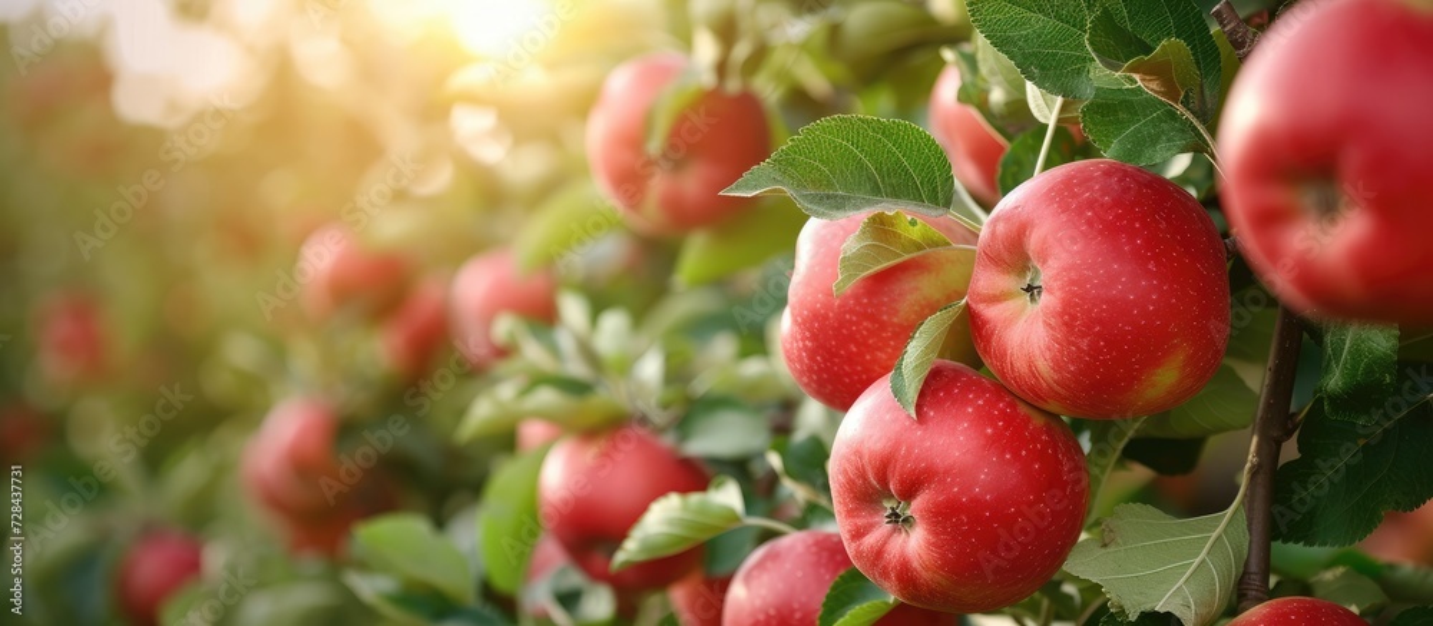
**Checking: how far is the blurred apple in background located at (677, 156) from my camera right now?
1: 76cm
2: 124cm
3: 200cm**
1

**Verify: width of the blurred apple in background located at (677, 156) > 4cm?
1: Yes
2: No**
1

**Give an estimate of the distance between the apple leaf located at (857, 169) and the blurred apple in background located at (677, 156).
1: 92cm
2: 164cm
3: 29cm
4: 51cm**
3

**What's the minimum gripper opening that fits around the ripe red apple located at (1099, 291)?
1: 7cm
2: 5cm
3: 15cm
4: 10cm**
1

